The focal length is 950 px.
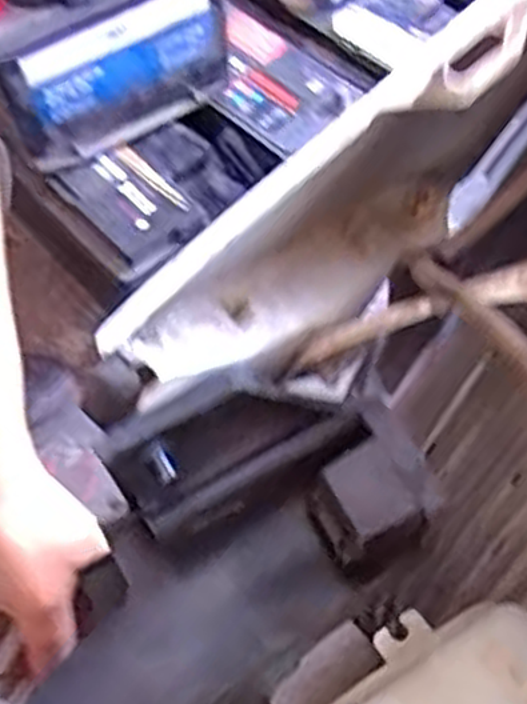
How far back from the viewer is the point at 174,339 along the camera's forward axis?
28.4 centimetres

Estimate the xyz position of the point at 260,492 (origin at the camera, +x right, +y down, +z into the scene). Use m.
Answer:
(-0.001, 0.046, 0.314)

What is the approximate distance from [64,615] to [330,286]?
0.224m

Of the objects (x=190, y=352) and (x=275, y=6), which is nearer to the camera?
(x=190, y=352)

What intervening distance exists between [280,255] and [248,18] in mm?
761

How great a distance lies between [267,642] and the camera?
0.306 meters

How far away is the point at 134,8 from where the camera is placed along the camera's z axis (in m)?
0.833

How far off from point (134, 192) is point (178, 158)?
2.35 inches

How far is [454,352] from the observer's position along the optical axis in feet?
1.322

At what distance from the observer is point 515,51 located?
0.868 feet

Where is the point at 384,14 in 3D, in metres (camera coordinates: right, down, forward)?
(0.136, -0.380, 1.048)

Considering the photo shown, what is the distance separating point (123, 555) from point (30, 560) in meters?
0.129

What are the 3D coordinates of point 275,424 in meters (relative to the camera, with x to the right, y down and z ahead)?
(0.004, 0.022, 0.296)

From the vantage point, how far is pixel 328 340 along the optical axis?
32.0cm

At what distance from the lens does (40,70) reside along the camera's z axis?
81.2 centimetres

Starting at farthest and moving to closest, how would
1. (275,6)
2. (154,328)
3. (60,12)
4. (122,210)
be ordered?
1. (275,6)
2. (122,210)
3. (60,12)
4. (154,328)

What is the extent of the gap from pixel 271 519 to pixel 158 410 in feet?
0.202

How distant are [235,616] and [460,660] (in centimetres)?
7.9

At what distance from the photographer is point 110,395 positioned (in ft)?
3.266

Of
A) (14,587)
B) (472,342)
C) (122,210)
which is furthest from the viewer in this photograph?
(122,210)

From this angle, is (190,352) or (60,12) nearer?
(190,352)

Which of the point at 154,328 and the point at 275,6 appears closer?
the point at 154,328

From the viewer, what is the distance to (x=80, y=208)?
35.46 inches
